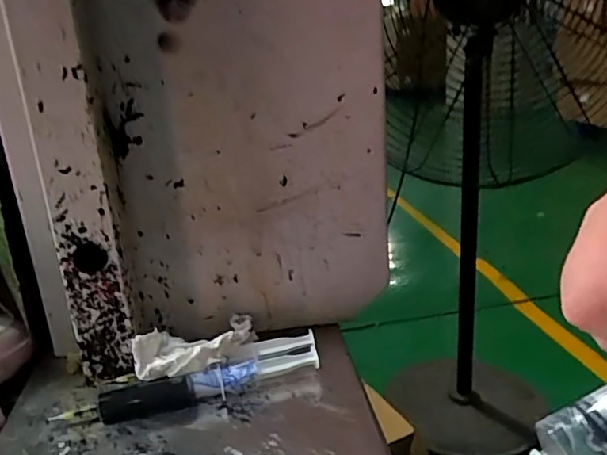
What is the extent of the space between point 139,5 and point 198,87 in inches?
2.48

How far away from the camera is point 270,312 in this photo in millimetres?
454

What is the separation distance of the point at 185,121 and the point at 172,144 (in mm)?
19

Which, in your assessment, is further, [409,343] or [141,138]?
[409,343]

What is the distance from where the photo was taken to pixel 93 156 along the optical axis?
353 mm

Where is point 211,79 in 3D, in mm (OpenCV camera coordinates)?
(-64, -102, 387)

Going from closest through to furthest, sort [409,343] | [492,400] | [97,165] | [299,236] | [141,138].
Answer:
1. [97,165]
2. [141,138]
3. [299,236]
4. [492,400]
5. [409,343]

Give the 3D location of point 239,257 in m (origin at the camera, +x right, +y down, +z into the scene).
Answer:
(-0.049, 0.023, 0.433)

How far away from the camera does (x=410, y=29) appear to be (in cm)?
103.8

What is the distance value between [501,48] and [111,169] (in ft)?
3.262

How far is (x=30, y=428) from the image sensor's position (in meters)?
0.360

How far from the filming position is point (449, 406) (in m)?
1.528

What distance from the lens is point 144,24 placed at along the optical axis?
0.368m

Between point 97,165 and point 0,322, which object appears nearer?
point 97,165

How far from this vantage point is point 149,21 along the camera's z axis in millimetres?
369

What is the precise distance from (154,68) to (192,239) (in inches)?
4.97

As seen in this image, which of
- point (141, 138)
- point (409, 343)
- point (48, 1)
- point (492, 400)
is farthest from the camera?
point (409, 343)

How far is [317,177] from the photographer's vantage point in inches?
16.50

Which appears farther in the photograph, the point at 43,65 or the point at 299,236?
the point at 299,236

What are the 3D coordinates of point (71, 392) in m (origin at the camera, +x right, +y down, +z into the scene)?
(-0.164, 0.117, 0.396)

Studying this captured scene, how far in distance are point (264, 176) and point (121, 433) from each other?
7.76 inches

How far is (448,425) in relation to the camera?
4.714 feet

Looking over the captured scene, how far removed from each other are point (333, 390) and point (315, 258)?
0.106 meters
